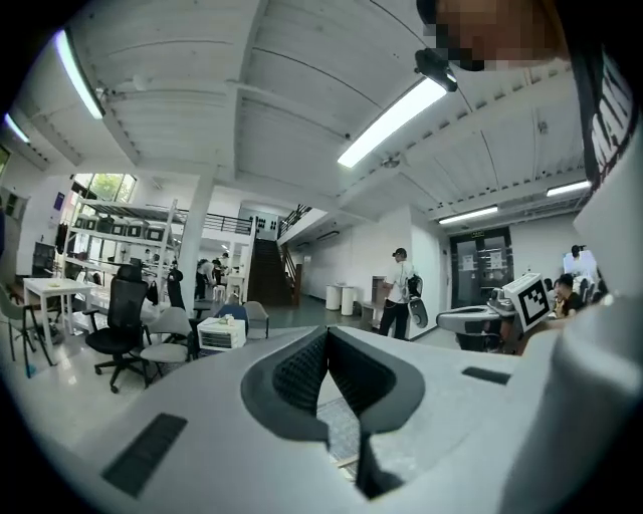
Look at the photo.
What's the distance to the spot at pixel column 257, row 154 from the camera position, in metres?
1.856 metres

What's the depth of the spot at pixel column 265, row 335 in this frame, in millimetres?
1705 millimetres

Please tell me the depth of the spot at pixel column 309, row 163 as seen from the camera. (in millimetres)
2056 millimetres

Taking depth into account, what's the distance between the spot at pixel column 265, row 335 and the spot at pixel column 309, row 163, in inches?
97.3 inches

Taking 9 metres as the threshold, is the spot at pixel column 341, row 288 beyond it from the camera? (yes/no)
No

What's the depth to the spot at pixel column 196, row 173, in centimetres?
182.8 centimetres

